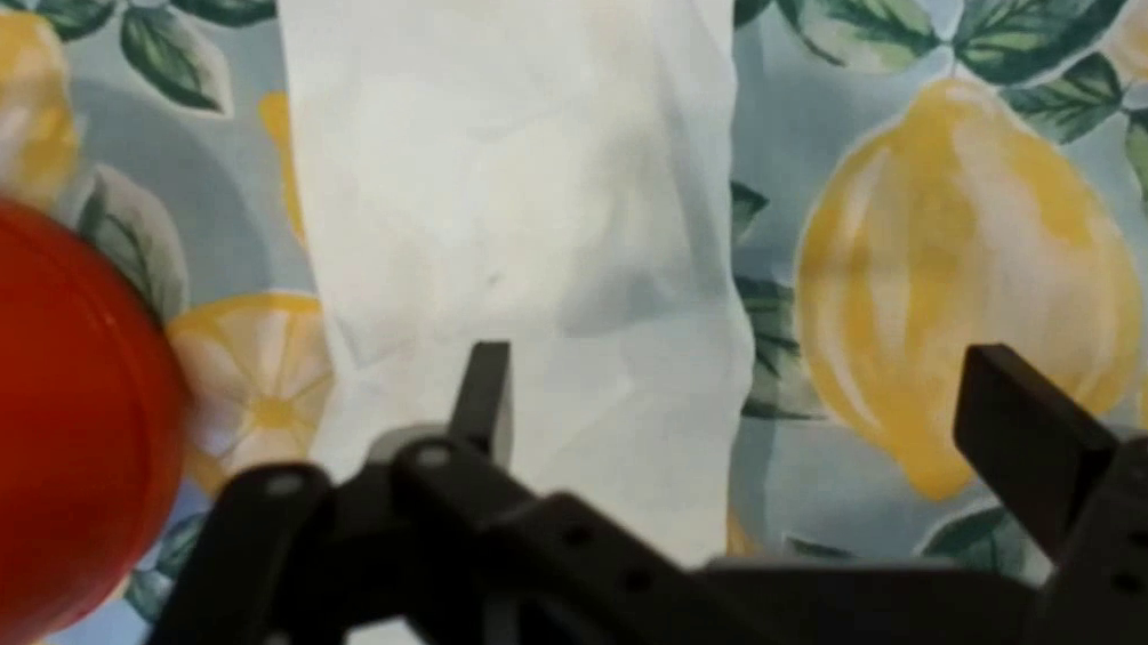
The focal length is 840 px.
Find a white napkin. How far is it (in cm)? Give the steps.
Location: (512, 78)
Edge pixels: (307, 246), (729, 227)
Apparent size = √((729 - 307)² + (246 - 227)²) = 422 px
Real size ≈ 9.7 cm
Distance = focal length · real size / apparent size = 840 · 9.7 / 422 = 19.3 cm
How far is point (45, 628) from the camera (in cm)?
19.5
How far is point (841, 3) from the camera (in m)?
0.18
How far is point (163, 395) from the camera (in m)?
0.21
